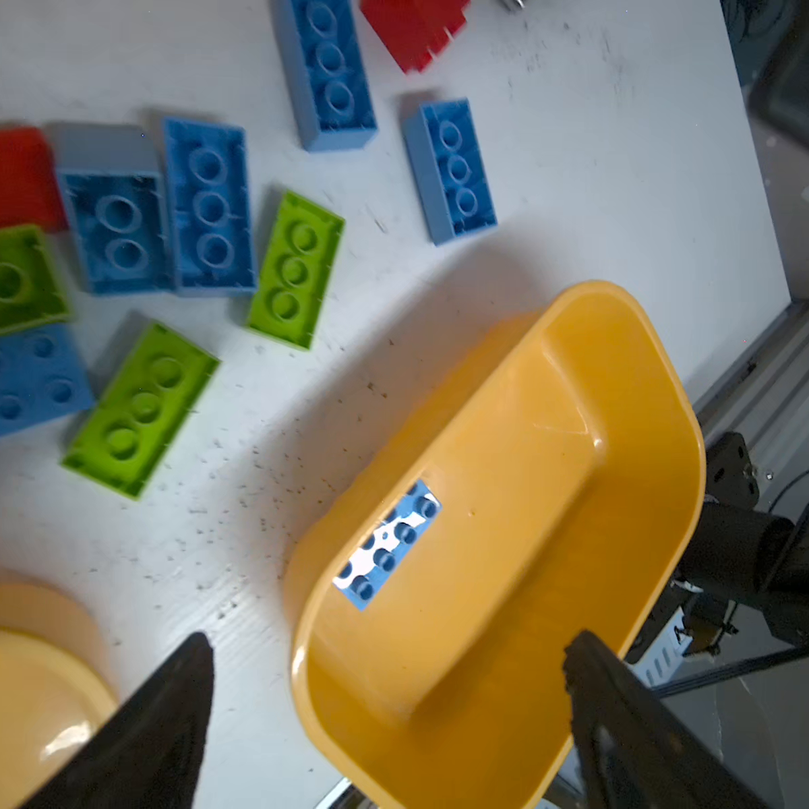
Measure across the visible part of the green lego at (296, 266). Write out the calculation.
Physical span ≈ 6.4 cm
Edge pixels: (276, 338), (314, 203)
Span in the image = √((314 − 276)² + (338 − 203)²) = 140 px
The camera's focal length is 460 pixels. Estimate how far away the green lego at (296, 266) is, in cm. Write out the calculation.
Depth = focal length × physical span ÷ span in the image = 460 × 6.4 ÷ 140 = 21.0 cm
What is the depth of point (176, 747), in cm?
7.9
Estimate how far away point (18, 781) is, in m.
0.177
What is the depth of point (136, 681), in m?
0.199
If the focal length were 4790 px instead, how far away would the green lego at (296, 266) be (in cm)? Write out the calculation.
Depth = focal length × physical span ÷ span in the image = 4790 × 6.4 ÷ 140 = 219.0 cm
